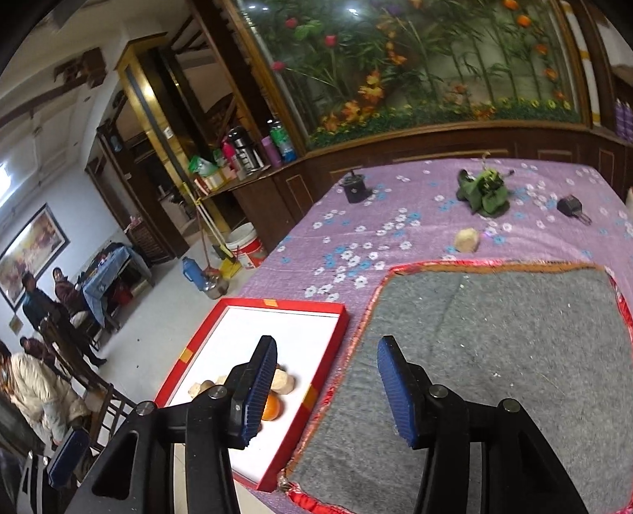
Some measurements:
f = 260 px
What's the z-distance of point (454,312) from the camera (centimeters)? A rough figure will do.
Around 29 centimeters
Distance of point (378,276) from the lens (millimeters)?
Around 408 millimeters
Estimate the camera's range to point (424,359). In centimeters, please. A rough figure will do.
Around 25 centimeters
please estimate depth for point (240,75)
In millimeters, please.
Around 1383 millimeters
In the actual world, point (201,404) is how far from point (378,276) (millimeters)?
Around 369 millimeters
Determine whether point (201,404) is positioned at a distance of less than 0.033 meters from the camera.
No
